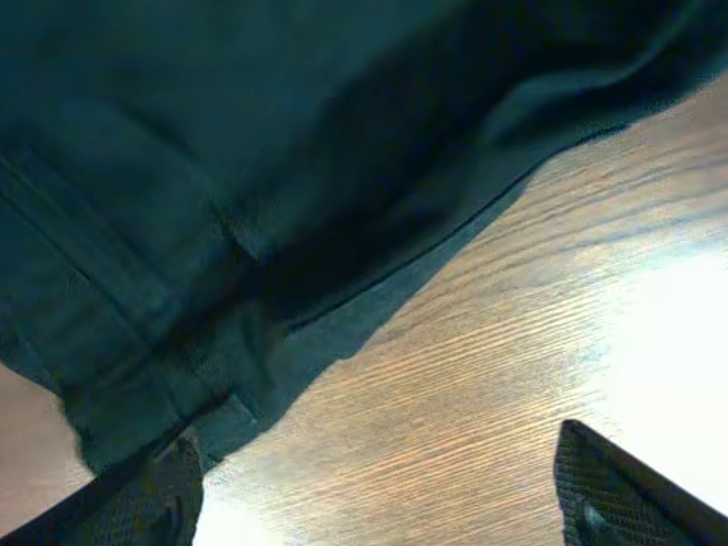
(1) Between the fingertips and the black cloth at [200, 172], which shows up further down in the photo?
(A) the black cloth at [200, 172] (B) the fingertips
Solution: B
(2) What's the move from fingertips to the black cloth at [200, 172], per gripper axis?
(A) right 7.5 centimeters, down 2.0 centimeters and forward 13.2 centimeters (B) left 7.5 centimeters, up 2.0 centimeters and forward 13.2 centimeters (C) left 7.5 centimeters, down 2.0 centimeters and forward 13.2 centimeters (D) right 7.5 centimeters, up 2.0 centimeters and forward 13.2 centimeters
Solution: B
